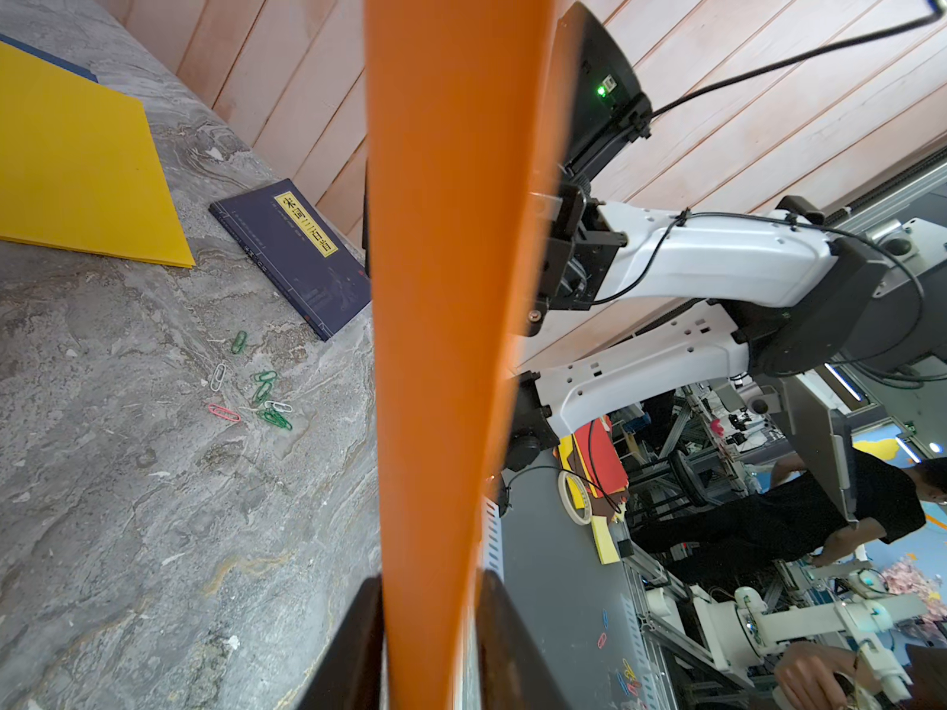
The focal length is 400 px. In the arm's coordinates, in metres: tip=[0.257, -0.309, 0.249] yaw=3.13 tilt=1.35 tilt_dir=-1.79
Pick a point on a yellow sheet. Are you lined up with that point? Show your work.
Yellow sheet: at (52, 166)
Spot straight below the gripper: (141, 709)
Offset right in the picture ≈ -0.219 m
Offset up in the picture ≈ 0.306 m
Picture right, in the arm's axes = (cos(yaw), sin(yaw)) = (cos(3.13), sin(3.13)) = (-1.000, 0.012)
Picture up, in the arm's axes = (-sin(yaw), cos(yaw)) = (-0.012, -1.000)
Move = offset right × picture right + offset up × picture up = -0.219 × (-1.000, 0.012) + 0.306 × (-0.012, -1.000) = (0.215, -0.309) m
Goal = tip + move = (0.257, -0.309) + (0.215, -0.309) = (0.472, -0.618) m
Distance to move = √(0.215² + (-0.309)²) = 0.376 m
Lined up (within 0.02 m)? 0.376 ≥ 0.02, so no
